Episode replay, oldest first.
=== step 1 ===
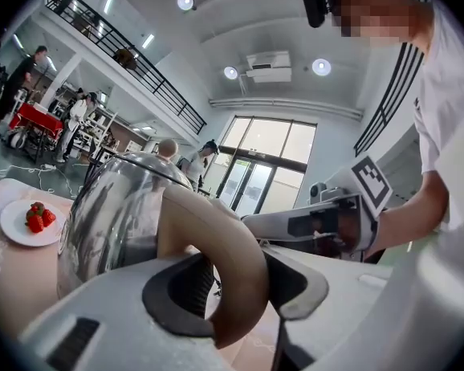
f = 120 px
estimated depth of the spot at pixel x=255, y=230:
0.12 metres.
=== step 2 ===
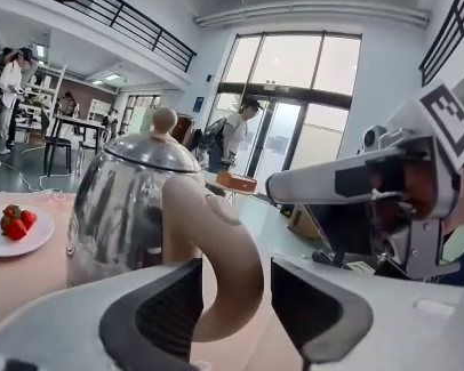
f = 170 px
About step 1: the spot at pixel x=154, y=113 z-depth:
3.22 metres.
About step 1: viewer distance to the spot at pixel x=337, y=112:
2.84 metres.
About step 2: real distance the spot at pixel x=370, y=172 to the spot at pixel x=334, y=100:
3.99 metres.
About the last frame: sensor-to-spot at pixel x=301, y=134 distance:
3.51 metres.
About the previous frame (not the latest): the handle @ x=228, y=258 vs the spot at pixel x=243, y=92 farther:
The spot at pixel x=243, y=92.
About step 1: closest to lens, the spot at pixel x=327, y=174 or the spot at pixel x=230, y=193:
The spot at pixel x=327, y=174.
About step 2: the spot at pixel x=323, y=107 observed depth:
3.20 metres.
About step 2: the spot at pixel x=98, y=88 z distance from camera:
4.67 metres.
